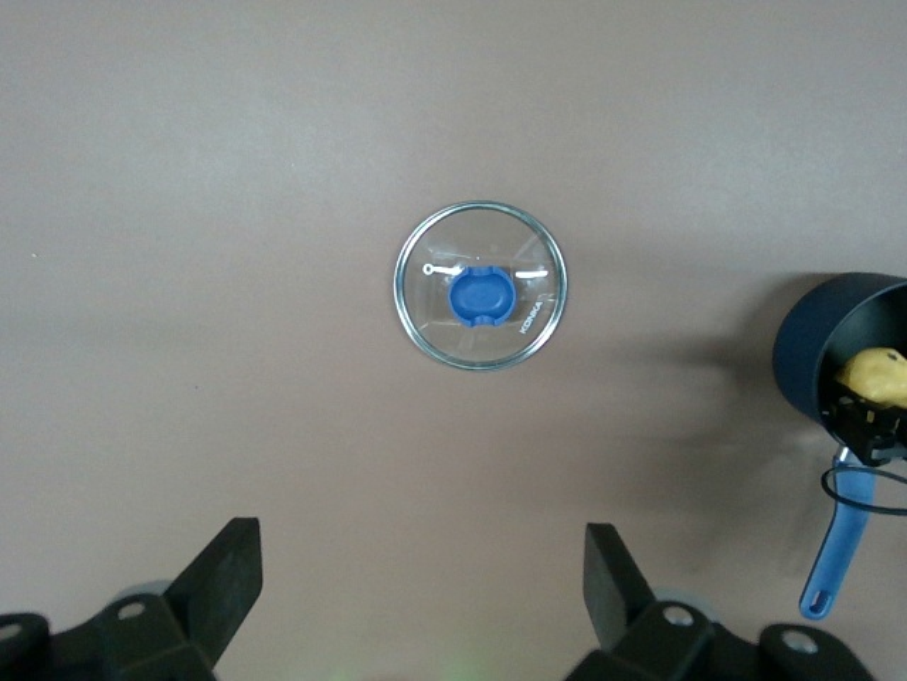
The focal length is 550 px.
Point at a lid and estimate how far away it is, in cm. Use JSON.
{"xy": [482, 287], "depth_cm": 50.1}
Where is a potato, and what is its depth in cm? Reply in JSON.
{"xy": [876, 373], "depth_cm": 47.4}
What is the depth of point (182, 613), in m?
0.112
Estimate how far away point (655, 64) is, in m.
0.503
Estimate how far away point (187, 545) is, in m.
0.643
